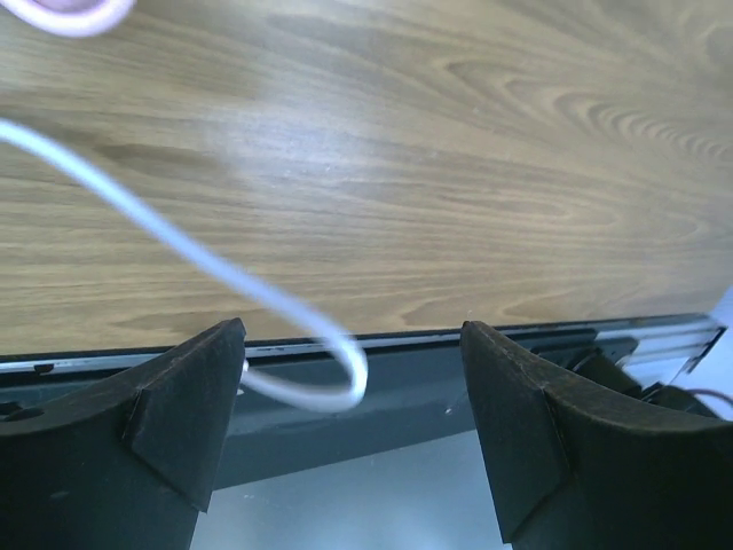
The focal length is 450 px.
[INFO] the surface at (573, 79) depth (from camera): 284 mm
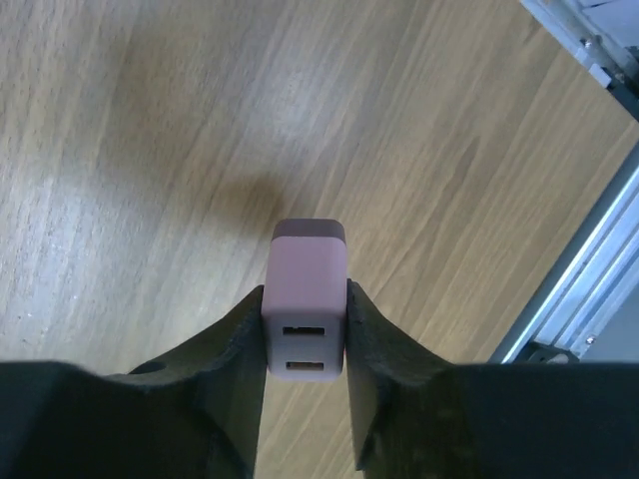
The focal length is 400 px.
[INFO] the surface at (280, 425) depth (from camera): 245 mm
